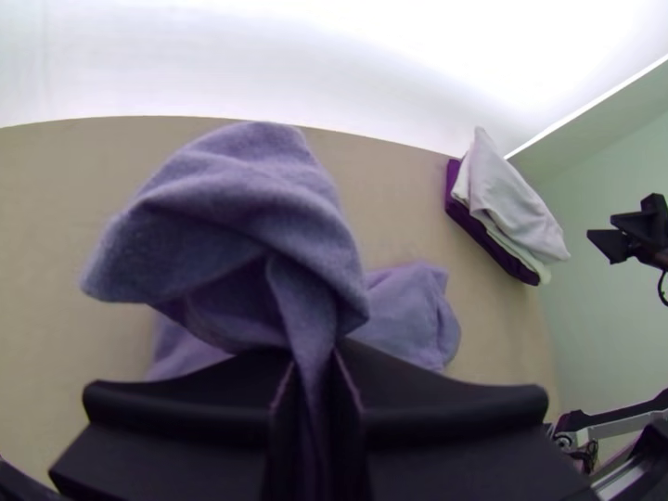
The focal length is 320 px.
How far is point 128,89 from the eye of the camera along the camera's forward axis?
30.0 cm

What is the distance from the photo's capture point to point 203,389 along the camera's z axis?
0.049 metres

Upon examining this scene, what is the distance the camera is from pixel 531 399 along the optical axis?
4.0 centimetres

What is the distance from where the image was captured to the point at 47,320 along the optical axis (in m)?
0.188

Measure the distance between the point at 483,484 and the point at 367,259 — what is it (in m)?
0.391

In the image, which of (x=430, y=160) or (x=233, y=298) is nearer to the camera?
(x=233, y=298)

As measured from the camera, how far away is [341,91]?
467 mm

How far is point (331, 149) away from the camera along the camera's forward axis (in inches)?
18.05

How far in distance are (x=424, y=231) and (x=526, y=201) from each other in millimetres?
256

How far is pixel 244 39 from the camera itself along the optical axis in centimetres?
31.1

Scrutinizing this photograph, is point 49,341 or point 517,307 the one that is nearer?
point 49,341

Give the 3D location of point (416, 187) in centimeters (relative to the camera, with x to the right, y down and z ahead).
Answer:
(14.7, -11.1, 55.1)

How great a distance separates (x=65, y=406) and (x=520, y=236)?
726 mm

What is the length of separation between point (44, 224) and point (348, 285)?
0.301 metres

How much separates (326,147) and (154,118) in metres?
0.244

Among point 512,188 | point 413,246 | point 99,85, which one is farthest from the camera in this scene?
point 512,188

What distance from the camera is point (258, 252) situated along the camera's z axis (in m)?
0.085

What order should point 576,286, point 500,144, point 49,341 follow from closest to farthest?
point 49,341 → point 500,144 → point 576,286

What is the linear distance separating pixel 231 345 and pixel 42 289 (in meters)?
0.246

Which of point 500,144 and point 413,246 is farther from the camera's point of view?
point 500,144

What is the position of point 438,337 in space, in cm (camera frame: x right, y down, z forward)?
(13.7, 11.2, 39.3)

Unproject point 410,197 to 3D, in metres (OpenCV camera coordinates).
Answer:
(0.130, -0.090, 0.529)

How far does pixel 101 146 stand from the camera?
265 mm
